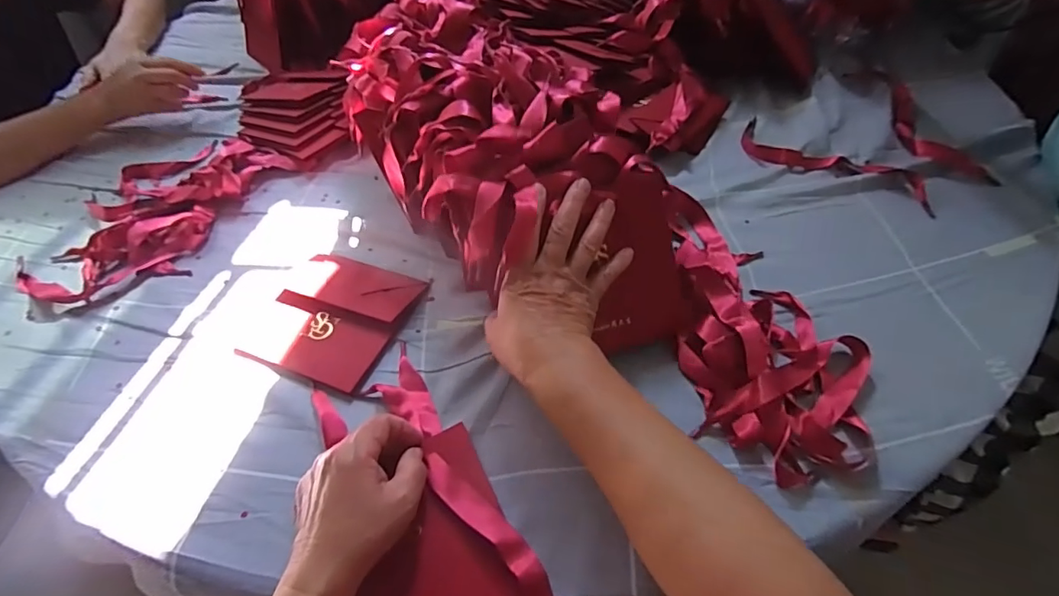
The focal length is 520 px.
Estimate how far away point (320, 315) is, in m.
0.494
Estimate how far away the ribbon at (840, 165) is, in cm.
60.7
